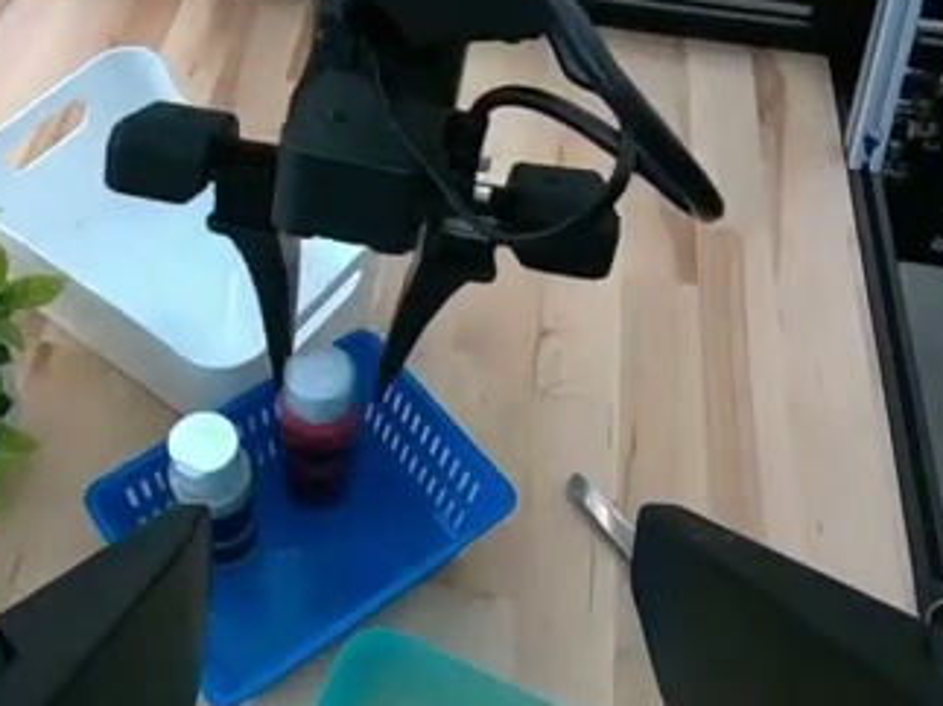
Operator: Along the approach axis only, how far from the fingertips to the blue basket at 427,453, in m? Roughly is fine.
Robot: The approach depth from the fingertips to the blue basket at 427,453 is about 0.31 m.
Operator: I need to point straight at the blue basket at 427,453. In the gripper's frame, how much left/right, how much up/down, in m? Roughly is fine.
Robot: The alignment correction needed for the blue basket at 427,453 in the gripper's own frame is 0.03 m right and 0.13 m down.
